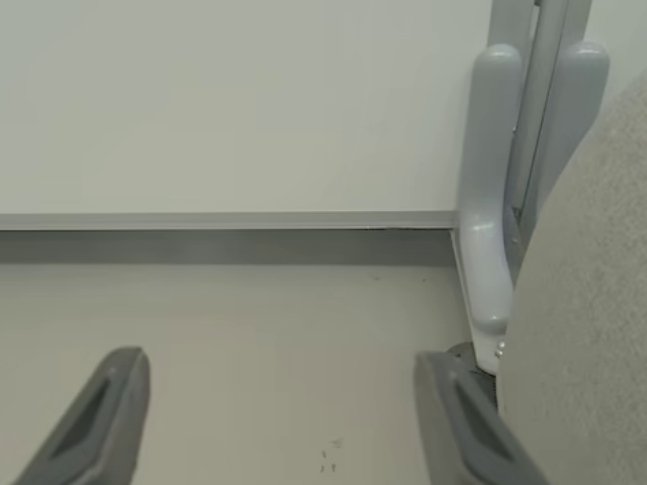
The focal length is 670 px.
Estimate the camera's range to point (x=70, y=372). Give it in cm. Its depth is about 60.8 cm.
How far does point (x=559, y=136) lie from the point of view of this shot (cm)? Approximately 61.0 cm.
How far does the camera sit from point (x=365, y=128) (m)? Roughly 0.628 m.
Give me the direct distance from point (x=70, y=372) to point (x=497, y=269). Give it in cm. Roughly 40.4 cm in a straight line.
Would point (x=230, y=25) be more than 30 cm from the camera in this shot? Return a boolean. True
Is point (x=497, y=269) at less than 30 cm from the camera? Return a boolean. False
